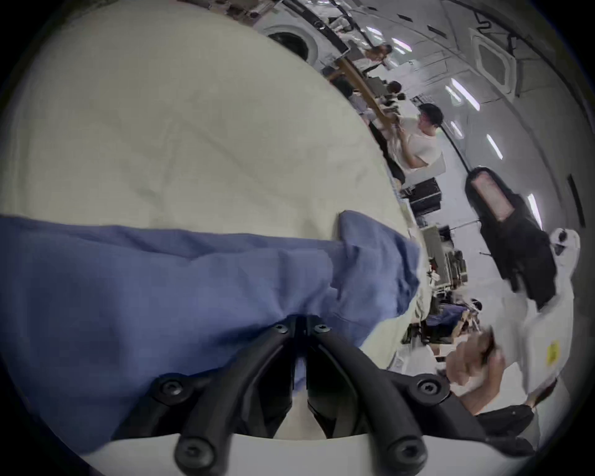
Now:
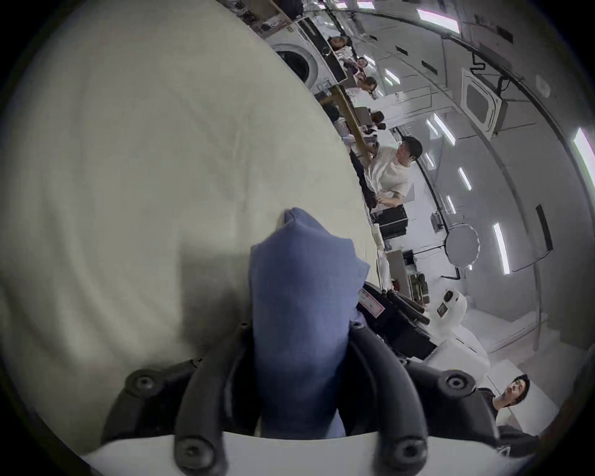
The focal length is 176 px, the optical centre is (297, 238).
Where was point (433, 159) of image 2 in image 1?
[459, 127]
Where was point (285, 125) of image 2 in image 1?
[258, 94]
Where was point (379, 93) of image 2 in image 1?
[392, 63]
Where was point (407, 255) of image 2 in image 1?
[444, 231]
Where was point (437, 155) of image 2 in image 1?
[463, 122]
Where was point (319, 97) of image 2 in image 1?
[325, 73]
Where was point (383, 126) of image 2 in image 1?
[402, 96]
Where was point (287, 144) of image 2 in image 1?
[256, 112]
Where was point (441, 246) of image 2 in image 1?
[477, 221]
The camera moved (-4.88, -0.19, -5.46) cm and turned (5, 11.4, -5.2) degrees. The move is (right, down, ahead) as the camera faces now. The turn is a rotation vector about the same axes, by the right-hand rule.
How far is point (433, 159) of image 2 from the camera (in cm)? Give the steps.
Same point in image 1: (459, 127)
Lens distortion: too large to triangulate
Depth ≈ 585.0 cm
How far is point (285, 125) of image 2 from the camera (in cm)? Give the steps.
Same point in image 1: (258, 94)
Lens distortion: too large to triangulate
Depth ≈ 22.4 cm
